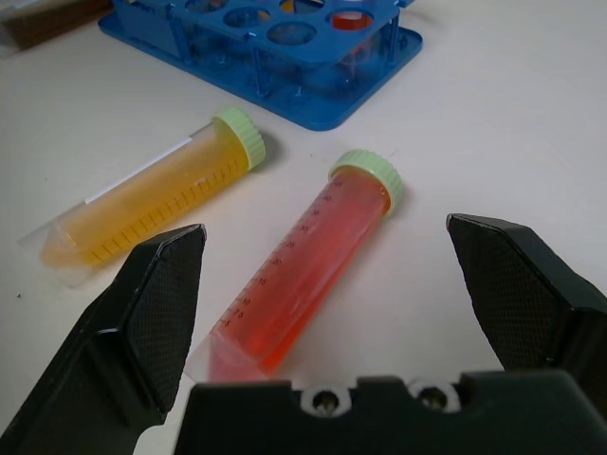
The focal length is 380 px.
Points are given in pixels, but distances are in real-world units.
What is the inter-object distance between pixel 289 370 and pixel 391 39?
8.18 inches

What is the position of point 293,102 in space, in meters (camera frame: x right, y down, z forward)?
(-0.003, -0.079, 0.237)

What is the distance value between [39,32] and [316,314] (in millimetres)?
324

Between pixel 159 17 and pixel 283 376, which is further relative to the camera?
pixel 159 17

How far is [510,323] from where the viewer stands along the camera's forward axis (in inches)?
2.95

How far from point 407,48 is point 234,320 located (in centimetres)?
22.8

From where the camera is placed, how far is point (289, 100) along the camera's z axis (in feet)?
0.782

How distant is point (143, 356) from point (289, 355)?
0.310 ft

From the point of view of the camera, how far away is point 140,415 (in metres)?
0.068

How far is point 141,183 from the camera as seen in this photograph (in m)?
0.174

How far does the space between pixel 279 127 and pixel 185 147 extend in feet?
0.220

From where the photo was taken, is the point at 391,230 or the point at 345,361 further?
the point at 391,230

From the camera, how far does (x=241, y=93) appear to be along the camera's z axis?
248 millimetres

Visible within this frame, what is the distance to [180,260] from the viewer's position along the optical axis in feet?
0.275

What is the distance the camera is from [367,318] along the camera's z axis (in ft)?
0.516

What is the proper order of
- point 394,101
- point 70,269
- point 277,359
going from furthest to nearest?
point 394,101 → point 70,269 → point 277,359

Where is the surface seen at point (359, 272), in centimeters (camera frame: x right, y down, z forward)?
(2.8, 2.0, 17.1)

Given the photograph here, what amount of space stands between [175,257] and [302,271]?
7.0cm

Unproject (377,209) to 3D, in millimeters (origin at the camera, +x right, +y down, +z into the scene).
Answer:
(35, -8, 166)

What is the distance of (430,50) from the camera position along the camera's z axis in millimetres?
271

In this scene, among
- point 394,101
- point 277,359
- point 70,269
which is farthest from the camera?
point 394,101

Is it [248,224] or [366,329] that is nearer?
[366,329]

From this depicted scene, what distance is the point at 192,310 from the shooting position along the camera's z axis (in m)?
0.089
